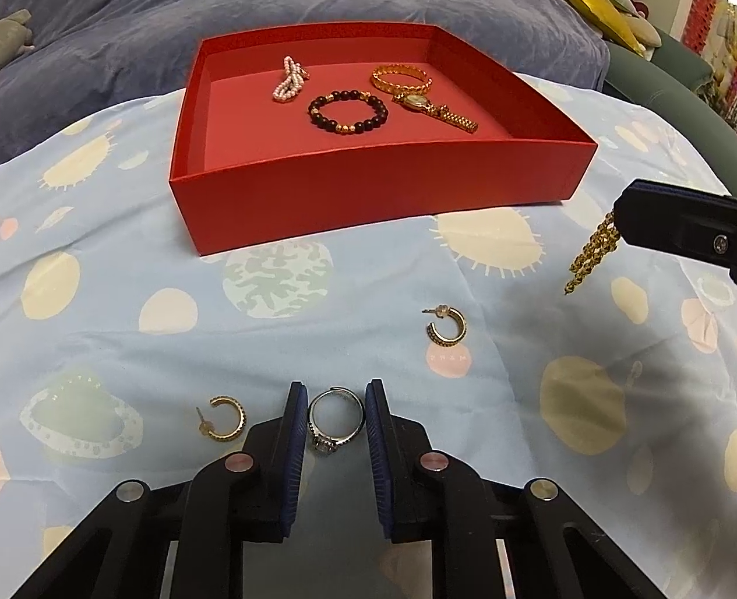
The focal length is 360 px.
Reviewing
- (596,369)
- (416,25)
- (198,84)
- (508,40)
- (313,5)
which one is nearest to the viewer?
(596,369)

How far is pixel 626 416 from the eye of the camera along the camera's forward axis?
5.43 inches

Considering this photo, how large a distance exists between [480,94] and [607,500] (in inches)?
12.37

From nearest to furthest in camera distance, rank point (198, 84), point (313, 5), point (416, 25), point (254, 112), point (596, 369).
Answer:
point (596, 369) < point (198, 84) < point (254, 112) < point (416, 25) < point (313, 5)

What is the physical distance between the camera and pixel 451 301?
0.17 m

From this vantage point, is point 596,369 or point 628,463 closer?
point 628,463

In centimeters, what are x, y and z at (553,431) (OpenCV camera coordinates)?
(8.0, 5.5, 13.3)

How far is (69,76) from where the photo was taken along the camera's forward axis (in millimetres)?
435

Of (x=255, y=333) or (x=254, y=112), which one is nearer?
(x=255, y=333)

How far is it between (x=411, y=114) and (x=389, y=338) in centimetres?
19.8

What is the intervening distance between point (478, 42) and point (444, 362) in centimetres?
88.0

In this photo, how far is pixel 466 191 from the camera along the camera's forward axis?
0.609 ft

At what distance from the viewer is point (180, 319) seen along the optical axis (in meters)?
0.14

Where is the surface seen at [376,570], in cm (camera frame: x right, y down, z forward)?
(0.5, 9.3, 9.9)

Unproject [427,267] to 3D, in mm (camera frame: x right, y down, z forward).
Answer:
(29, -16, 174)

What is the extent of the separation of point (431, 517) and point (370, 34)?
0.38 metres

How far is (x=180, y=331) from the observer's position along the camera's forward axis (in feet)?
0.46

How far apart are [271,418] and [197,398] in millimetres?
31

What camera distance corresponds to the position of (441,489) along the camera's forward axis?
2.77 inches

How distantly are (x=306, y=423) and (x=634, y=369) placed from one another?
0.554ft

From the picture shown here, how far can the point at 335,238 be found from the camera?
0.581 ft

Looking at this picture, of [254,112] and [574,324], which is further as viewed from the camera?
[254,112]

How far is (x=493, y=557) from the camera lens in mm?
50
